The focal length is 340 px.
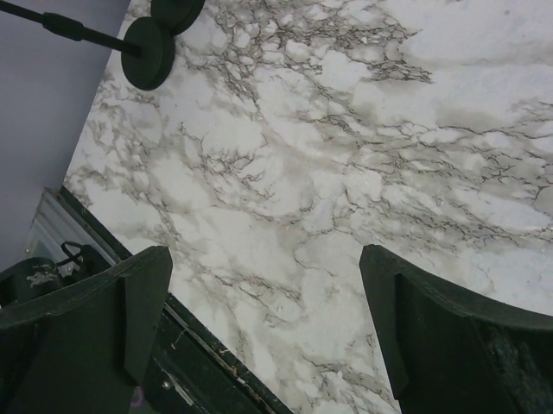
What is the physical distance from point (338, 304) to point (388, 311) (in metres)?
0.255

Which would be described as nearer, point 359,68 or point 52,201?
point 359,68

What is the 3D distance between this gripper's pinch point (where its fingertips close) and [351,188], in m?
0.232

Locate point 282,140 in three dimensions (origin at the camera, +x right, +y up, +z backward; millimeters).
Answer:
(5, 83, -410)

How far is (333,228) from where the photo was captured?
368 mm

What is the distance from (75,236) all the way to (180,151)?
291 millimetres

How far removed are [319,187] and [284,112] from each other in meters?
0.106

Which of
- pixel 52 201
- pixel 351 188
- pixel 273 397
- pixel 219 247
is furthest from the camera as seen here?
pixel 52 201

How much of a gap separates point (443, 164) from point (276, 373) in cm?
29.0

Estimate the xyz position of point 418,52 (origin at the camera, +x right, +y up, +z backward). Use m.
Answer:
(0.141, 0.158, -0.338)

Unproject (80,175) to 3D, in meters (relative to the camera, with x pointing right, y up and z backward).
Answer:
(-0.369, 0.062, -0.627)

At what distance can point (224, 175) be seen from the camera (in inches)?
17.79

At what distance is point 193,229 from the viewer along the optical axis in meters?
0.472

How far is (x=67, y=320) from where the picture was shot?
0.077 m

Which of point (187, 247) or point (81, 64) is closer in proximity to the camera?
point (187, 247)

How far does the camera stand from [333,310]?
0.360m

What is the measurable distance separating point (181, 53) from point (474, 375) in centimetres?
55.7

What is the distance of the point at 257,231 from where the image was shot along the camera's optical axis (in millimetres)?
417

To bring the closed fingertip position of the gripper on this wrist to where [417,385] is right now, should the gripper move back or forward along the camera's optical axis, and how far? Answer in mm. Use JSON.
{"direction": "back", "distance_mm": 59}

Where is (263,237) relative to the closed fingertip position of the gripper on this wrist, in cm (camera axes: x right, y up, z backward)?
(-1.2, -1.5, -26.3)

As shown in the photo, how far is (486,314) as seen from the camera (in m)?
0.070

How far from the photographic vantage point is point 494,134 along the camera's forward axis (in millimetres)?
299

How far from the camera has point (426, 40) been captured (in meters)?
0.335

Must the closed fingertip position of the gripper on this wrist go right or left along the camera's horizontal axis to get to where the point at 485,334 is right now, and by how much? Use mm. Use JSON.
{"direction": "right", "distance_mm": 43}

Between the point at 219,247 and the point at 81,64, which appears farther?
the point at 81,64

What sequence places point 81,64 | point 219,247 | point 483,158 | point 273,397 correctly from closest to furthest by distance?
point 483,158, point 273,397, point 219,247, point 81,64

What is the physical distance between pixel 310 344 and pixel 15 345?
342 mm
